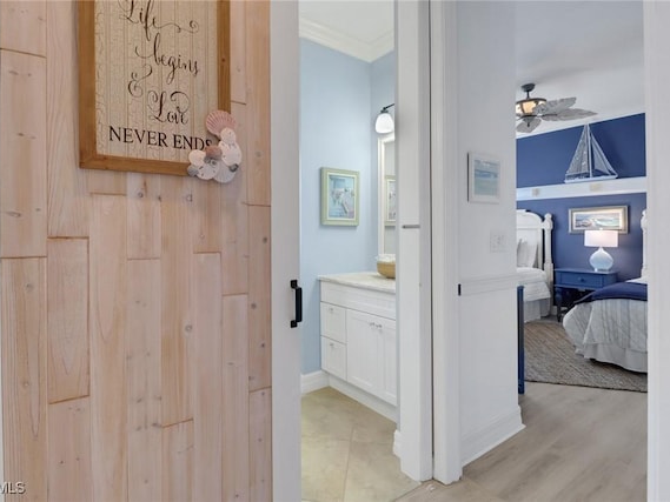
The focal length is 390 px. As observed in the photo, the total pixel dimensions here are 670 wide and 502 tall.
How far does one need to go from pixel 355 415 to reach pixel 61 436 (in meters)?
2.11

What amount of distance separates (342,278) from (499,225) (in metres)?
1.20

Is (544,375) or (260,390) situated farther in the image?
(544,375)

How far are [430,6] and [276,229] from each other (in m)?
1.50

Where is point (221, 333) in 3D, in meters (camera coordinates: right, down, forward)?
(-0.32, 0.23, 1.09)

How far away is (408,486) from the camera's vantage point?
6.40 feet

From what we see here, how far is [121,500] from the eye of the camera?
951mm

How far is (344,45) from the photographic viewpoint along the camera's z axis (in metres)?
3.25

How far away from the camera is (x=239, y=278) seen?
112 cm

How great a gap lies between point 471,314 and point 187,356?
1.62 meters

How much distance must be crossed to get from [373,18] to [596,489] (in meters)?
3.26

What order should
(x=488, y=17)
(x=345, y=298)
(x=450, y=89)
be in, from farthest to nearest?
(x=345, y=298), (x=488, y=17), (x=450, y=89)

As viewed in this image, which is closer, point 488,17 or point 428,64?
point 428,64

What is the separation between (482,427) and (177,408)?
1885mm

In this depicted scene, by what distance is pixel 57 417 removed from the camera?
0.87 meters

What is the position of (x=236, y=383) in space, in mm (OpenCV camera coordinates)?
(-286, 384, 1119)

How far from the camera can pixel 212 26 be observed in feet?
3.49

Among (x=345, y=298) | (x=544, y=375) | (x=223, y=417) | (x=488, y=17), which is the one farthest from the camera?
(x=544, y=375)

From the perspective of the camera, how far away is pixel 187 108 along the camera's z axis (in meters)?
1.02

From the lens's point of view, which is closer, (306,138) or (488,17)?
(488,17)

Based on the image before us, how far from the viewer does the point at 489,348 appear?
232cm

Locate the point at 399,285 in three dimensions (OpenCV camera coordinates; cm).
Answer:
(34, 18, 207)

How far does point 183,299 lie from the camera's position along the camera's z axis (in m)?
1.03
